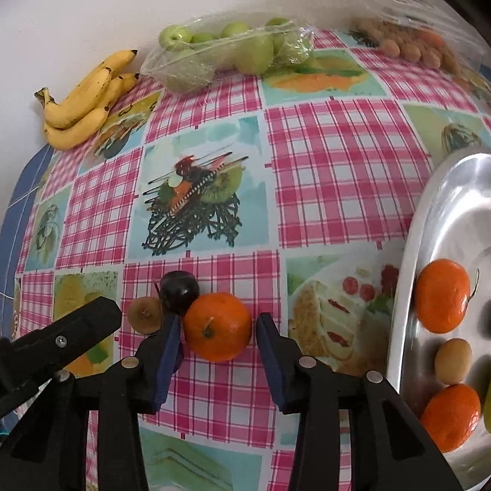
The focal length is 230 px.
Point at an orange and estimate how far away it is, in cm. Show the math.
Pixel: (218, 329)
Edges: (217, 292), (217, 361)
Size in pixels = 361 - 292 = 69 px
Real size ≈ 3.7 cm
Distance from the camera = focal length · real size / size in pixels = 230 · 3.7 / 69 = 12.3 cm
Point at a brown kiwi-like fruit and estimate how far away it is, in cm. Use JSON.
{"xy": [144, 312], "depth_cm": 13.5}
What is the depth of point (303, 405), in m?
0.064
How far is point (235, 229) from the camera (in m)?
0.150
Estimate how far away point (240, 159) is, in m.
0.163
